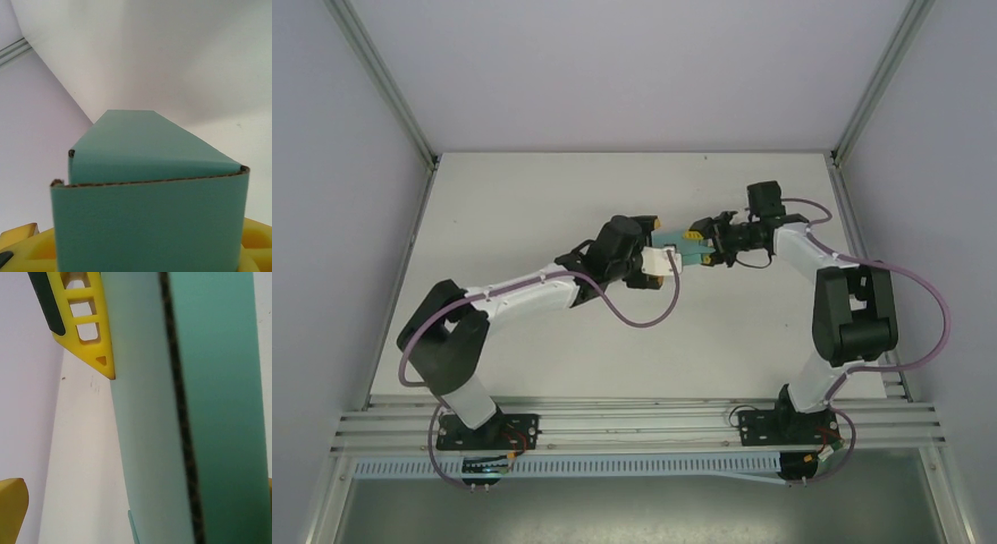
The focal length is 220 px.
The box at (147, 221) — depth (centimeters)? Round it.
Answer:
5
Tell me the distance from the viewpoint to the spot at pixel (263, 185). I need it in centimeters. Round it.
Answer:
23
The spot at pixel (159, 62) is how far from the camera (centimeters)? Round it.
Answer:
23
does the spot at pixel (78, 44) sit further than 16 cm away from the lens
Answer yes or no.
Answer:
yes
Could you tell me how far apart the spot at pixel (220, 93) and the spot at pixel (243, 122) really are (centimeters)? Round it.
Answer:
3
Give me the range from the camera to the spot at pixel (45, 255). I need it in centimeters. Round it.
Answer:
7
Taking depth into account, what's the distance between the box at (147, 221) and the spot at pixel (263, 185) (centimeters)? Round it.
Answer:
22
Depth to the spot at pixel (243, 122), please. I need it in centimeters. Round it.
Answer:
19
